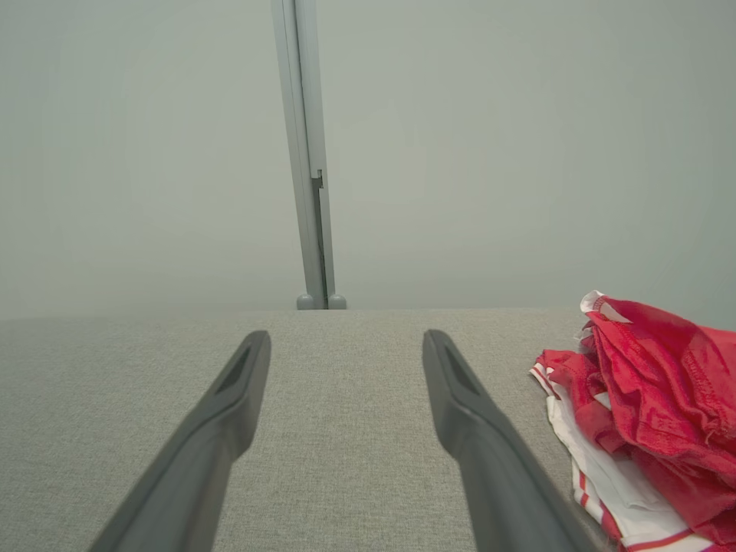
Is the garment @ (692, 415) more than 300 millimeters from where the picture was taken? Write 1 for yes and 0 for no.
0
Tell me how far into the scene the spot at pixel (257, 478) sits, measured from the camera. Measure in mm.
246 millimeters
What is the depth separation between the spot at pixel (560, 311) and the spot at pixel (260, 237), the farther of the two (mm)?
295 millimeters
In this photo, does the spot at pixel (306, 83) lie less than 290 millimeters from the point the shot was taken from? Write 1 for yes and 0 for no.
0
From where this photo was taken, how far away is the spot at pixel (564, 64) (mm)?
661 millimeters
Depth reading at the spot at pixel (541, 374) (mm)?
346 millimeters
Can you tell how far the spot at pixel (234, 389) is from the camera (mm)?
79 millimeters
